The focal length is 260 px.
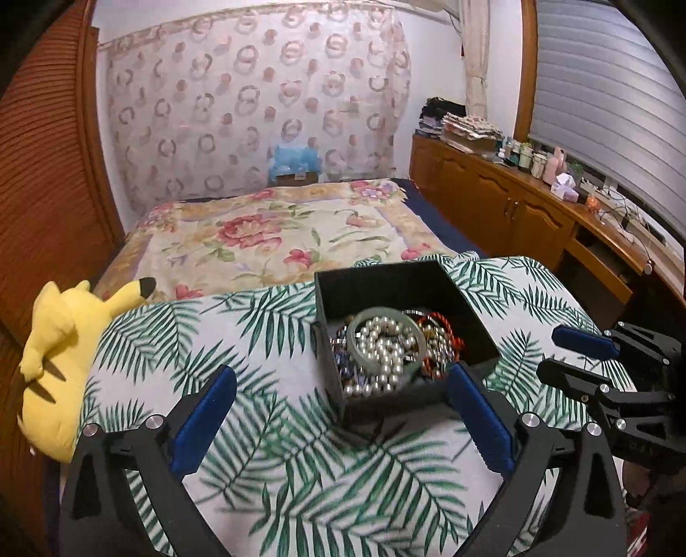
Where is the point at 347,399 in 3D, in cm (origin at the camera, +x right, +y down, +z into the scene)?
(0.3, 6.6, 15.2)

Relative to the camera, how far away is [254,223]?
3.361 feet

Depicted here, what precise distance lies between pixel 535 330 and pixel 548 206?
1.11 metres

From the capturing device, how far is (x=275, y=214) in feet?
3.56

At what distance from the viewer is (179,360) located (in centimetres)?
22.2

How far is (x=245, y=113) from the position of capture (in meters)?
1.45

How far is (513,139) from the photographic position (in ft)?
4.35

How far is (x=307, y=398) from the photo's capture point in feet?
0.68

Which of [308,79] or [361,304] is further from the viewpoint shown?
[308,79]

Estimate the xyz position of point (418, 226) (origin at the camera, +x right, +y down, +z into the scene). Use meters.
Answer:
(0.311, -0.268, 1.038)

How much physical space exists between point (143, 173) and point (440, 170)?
7.363ft

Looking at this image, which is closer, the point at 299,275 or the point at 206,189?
the point at 299,275

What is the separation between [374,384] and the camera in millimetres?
190

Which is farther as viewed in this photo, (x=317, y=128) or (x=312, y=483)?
(x=317, y=128)

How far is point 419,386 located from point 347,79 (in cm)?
205.8

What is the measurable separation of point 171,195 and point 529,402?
2.25 metres

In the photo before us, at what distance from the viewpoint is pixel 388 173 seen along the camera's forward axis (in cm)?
197.9

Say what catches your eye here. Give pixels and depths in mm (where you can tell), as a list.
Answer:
- jade bangle (353,343)
- black box (467,313): 217 mm
- palm-print cloth (274,463): 164 mm
